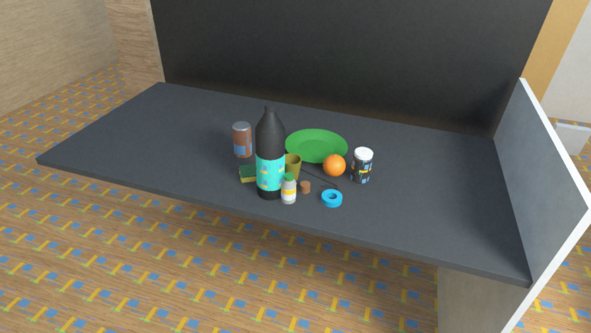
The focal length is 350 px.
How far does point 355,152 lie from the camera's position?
1.15 meters

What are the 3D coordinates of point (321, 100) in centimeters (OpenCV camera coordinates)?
(12.4, -31.5, 167.9)

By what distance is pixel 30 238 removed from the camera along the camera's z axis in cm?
207.4

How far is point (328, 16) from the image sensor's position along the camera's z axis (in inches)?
57.43

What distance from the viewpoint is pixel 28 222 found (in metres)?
2.17

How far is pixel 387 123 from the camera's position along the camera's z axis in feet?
5.09

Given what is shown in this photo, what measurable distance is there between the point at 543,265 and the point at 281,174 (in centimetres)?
71.9

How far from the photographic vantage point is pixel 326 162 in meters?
1.20

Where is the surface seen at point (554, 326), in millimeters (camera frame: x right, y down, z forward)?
(1274, 787, 1741)

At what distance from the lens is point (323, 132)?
143.2 centimetres

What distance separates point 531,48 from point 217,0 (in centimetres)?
127.7

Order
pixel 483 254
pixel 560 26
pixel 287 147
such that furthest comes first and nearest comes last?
1. pixel 560 26
2. pixel 287 147
3. pixel 483 254

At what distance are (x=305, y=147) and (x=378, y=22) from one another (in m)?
0.58

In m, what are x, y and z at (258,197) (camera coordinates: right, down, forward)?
(-0.118, 0.100, 1.125)

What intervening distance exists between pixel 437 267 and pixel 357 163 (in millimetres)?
1197

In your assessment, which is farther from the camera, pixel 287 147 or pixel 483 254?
pixel 287 147

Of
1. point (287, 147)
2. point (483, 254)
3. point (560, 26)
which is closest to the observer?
point (483, 254)

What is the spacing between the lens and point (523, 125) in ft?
3.89

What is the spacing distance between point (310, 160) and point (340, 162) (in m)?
0.13

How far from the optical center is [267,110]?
963mm

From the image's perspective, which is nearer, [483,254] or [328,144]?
[483,254]

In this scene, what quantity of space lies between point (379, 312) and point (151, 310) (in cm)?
112.7
